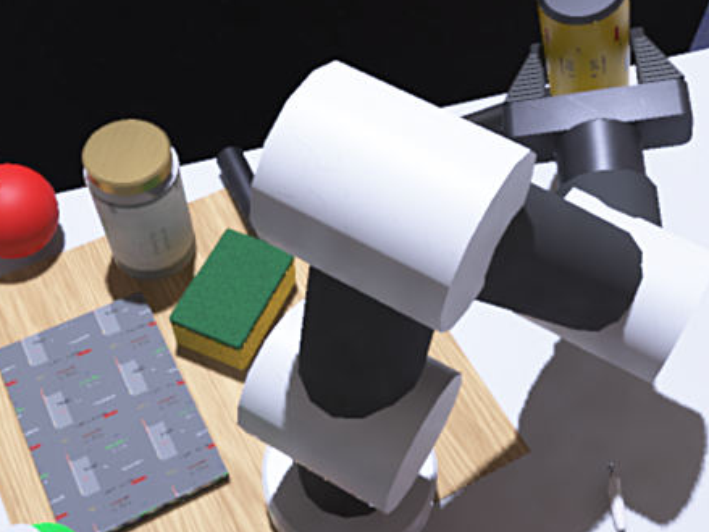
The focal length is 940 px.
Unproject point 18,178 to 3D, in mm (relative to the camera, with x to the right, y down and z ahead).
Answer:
(-275, -71, 783)

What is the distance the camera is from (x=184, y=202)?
770 mm

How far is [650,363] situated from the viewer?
1.984 feet

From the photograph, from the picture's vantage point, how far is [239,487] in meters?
0.711

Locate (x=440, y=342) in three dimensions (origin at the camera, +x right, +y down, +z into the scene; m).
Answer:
(0.072, 0.064, 0.782)

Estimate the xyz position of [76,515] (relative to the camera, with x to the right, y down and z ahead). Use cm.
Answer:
(-20.2, 18.1, 68.6)

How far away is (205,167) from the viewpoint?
0.886m

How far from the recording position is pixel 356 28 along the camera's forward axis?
1209 mm

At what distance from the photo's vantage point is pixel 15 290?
806mm

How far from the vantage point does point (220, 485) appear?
712mm

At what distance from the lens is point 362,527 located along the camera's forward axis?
25.93 inches

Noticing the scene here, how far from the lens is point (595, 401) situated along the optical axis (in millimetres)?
755

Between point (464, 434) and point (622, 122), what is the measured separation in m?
0.266
